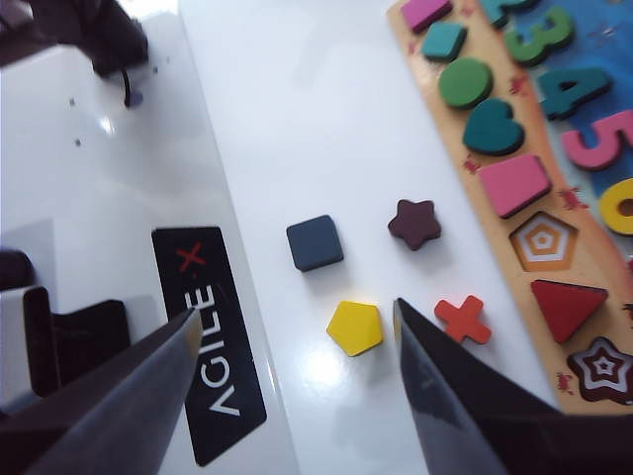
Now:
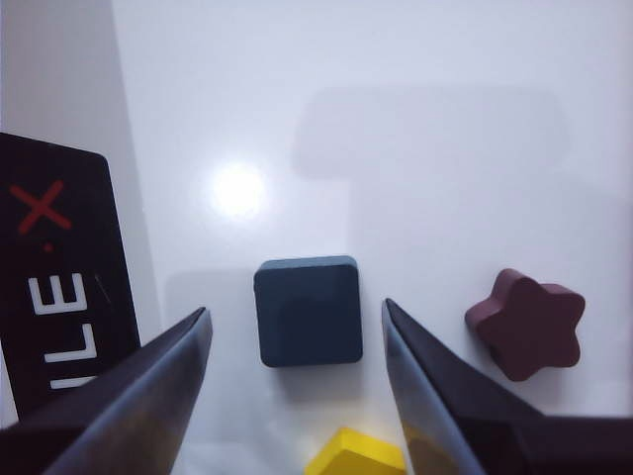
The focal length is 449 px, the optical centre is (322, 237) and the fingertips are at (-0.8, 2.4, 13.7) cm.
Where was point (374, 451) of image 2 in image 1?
[358, 304]
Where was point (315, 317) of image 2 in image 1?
[315, 238]
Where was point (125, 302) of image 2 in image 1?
[232, 295]
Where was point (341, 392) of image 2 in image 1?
[338, 284]
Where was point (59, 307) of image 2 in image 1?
[200, 305]
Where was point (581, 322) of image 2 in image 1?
[435, 212]
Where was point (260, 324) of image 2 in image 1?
[292, 250]
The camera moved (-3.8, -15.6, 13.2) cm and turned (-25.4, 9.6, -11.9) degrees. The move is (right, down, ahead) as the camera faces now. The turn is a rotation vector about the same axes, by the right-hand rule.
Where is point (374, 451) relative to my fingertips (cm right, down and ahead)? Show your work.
Same point in image 1: (358, 304)
Lens distortion: small
Corrected for the turn = (358, 304) rotated by (25.4, -9.6, 11.9) degrees = (288, 100)
Shift in y = 100 - 451 = -351 px
Pixels from centre = 100 - 237 = -137 px
Depth = (focal length * move down - pixels from centre * move ahead) / shift = (449 * (-15.6) - (-137) * 13.2) / (-351) = (-7004.4 - (-1808.4)) / (-351) = -5196 / (-351) = 14.8 cm
Right of the camera = (x - centre x) * depth / focal length = (374 - 322) * 14.8 / 449 = 1.7 cm
Down from the camera = (y - centre y) * depth / focal length = (451 - 237) * 14.8 / 449 = 7.1 cm
Offset = (right, down, depth) - fingertips = (1.7, 7.1, 14.8) - (-0.8, 2.4, 13.7) = (2.5, 4.7, 1.1) cm
Between the fingers? no
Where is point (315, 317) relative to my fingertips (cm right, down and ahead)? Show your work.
Same point in image 1: (315, 238)
Lens distortion: small
Corrected for the turn = (315, 238) rotated by (25.4, -9.6, 11.9) degrees = (256, 14)
Shift in y = 14 - 317 = -303 px
Pixels from centre = 14 - 237 = -223 px
Depth = (focal length * move down - pixels from centre * move ahead) / shift = (449 * (-15.6) - (-223) * 13.2) / (-303) = (-7004.4 - (-2943.6)) / (-303) = -4060.8 / (-303) = 13.4 cm
Right of the camera = (x - centre x) * depth / focal length = (315 - 322) * 13.4 / 449 = -0.2 cm
Down from the camera = (y - centre y) * depth / focal length = (317 - 237) * 13.4 / 449 = 2.4 cm
Offset = (right, down, depth) - fingertips = (-0.2, 2.4, 13.4) - (-0.8, 2.4, 13.7) = (0.6, 0.0, -0.3) cm
Between the fingers? yes
